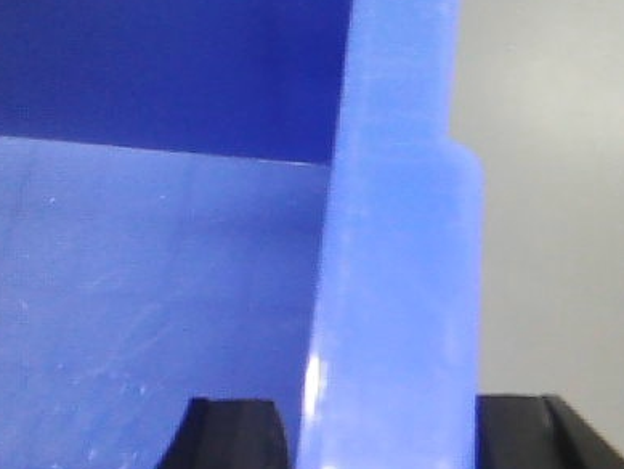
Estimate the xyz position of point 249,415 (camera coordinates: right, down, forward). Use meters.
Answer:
(-0.008, 0.024, 0.106)

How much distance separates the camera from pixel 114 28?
0.25m

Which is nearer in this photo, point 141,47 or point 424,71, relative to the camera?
point 424,71

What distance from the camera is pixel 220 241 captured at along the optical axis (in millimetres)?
295

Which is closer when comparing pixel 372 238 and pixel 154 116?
pixel 372 238

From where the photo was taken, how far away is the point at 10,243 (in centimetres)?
29.9

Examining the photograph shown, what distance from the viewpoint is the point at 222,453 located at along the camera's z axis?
3.90 inches

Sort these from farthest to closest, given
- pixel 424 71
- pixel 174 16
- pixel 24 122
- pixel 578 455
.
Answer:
pixel 24 122
pixel 174 16
pixel 424 71
pixel 578 455

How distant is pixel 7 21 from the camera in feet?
0.83

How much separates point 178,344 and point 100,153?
8.4 centimetres

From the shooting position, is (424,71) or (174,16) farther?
(174,16)

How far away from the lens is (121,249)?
293mm

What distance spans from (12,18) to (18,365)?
115mm

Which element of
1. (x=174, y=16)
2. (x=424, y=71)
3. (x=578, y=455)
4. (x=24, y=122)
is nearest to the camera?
(x=578, y=455)

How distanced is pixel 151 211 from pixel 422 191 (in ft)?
0.67

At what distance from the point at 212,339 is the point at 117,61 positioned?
0.324 ft

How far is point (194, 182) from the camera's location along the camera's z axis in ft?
1.00

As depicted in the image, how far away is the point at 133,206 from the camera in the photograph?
11.87 inches

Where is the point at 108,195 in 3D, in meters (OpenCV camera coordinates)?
(-0.076, -0.015, 0.304)

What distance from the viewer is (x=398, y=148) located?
115 mm

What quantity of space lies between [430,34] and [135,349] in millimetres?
190

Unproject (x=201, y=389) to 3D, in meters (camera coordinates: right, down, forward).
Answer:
(-0.037, 0.053, 0.271)

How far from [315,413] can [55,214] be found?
8.98 inches
